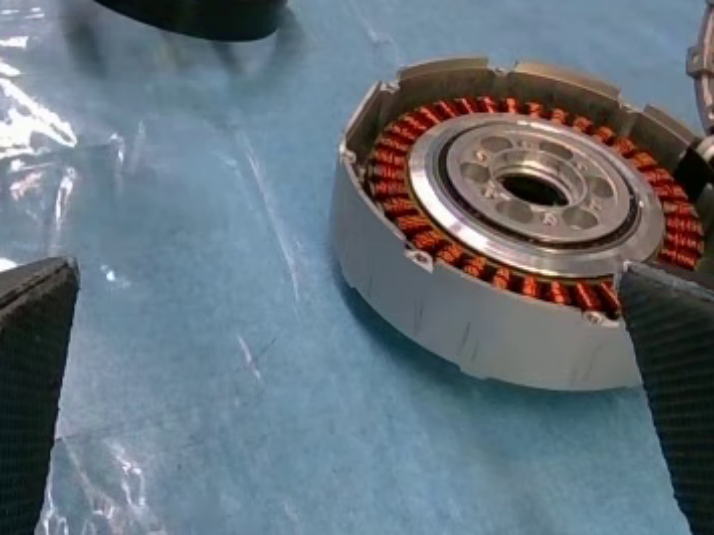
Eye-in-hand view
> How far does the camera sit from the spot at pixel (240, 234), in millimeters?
Roughly 199 mm.
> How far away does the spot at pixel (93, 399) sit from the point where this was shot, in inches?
Looks like 6.3 in.
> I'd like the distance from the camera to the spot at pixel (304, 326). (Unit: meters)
Roughly 0.182 m from the viewpoint.
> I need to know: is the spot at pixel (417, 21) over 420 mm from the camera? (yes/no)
No.
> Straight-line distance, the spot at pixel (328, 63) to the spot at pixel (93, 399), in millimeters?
approx 147 mm
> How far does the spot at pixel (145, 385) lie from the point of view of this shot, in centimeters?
16.5 cm, roughly.
